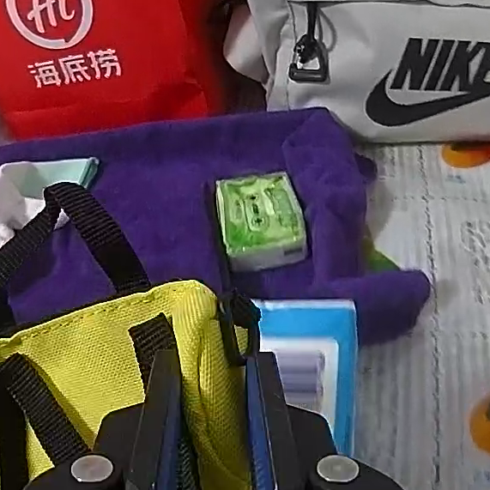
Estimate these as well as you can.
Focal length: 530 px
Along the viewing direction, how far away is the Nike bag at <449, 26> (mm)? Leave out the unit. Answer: 346
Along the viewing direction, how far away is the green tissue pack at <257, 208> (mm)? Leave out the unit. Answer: 360
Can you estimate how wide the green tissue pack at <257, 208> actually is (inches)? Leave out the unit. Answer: 2.2
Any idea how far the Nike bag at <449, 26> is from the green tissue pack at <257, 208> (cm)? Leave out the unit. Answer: 20.0
